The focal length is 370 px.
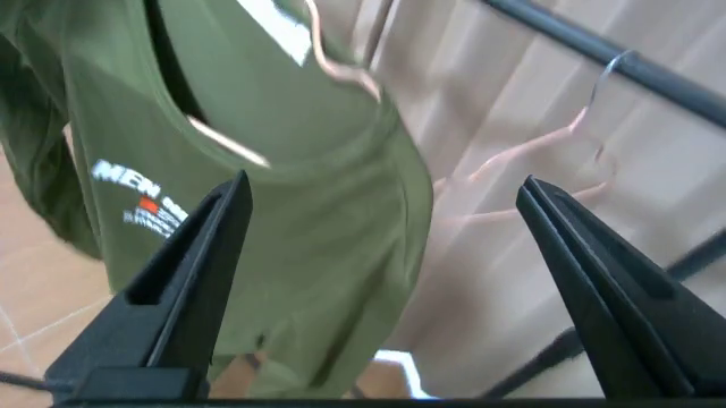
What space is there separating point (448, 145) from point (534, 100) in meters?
0.18

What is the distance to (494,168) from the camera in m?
0.69

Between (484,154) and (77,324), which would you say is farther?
(77,324)

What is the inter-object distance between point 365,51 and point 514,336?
72.8 cm

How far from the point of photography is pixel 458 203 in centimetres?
77.5

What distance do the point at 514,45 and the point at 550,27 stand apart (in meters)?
0.23

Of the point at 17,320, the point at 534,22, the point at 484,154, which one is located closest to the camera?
the point at 534,22

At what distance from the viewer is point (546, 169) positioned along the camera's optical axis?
0.64 meters

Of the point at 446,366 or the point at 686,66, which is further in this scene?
the point at 446,366

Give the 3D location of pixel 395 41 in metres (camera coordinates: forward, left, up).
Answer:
(0.666, -0.062, 0.298)

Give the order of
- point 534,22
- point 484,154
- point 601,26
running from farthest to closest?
point 484,154, point 601,26, point 534,22

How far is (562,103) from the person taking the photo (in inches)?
22.30

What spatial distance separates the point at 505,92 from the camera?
1.988ft

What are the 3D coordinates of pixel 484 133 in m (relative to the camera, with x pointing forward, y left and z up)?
(0.663, -0.223, 0.130)

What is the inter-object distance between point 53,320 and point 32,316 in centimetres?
5.4

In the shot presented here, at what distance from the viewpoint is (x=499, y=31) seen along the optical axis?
1.837ft

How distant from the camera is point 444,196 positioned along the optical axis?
0.79 m

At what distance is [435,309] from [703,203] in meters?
0.62

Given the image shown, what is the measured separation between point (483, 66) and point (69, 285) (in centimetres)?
124.1

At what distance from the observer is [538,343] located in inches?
33.11

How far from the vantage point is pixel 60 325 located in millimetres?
990

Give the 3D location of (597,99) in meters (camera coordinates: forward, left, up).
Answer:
(0.538, -0.349, 0.157)
